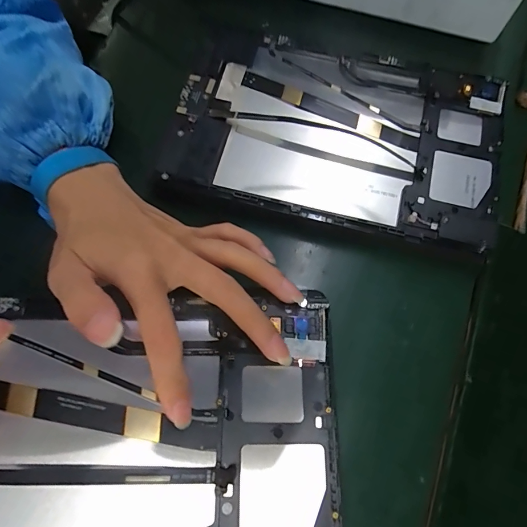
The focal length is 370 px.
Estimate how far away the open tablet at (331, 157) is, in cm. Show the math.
Edges: (176, 108), (499, 168)
Real size: about 24.5 cm
Apparent size = sqrt((499 - 176)^2 + (168 - 108)^2) = 329 px
Distance = focal length * real size / apparent size = 370 * 24.5 / 329 = 27.6 cm
